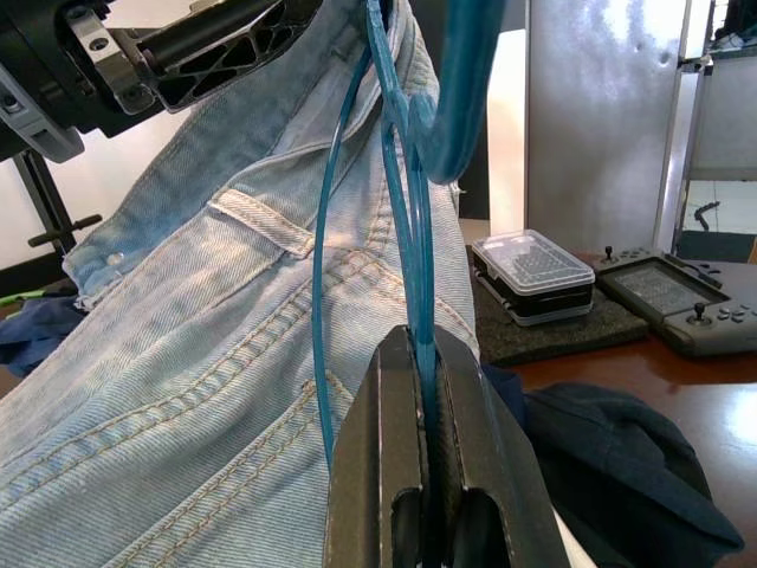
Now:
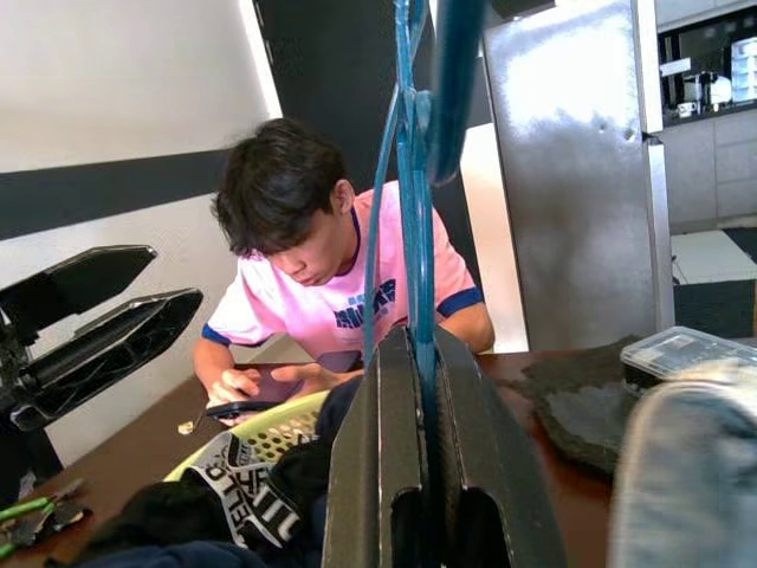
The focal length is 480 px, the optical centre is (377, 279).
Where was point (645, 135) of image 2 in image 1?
[681, 61]
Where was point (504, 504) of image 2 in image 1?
on the gripper
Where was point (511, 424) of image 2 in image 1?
on the gripper
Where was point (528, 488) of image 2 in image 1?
on the gripper
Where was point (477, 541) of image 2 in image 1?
on the gripper
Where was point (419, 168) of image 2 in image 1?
on the gripper
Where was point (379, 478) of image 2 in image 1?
on the gripper
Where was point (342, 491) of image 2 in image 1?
on the gripper
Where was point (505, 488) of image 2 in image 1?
on the gripper
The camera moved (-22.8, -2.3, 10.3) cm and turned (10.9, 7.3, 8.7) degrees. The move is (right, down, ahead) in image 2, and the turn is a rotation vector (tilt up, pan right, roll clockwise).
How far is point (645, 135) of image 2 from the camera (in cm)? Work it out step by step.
Match in image 1: (681, 61)
Lens distortion: small
With the camera's turn undone = (681, 61) rotated by (-10.9, -7.3, -8.7) degrees = (560, 140)
Parallax in x = 560 - 645 = -85 px
Pixels from centre = 560 - 377 = 183 px
Depth = (focal length × move right - pixels from centre × move ahead) / parallax = (480 × (-22.8) - 183 × 10.3) / (-85) = (-10944 - 1884.9) / (-85) = -12828.9 / (-85) = 150.9 cm
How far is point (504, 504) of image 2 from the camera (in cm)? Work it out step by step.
Match in image 1: it moves with the camera, so can't triangulate
Depth by eye ≈ 6.2 cm
